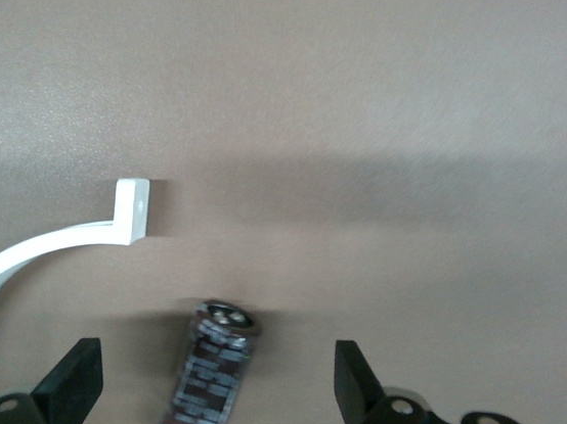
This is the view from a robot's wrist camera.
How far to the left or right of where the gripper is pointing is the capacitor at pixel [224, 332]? 0.3cm right
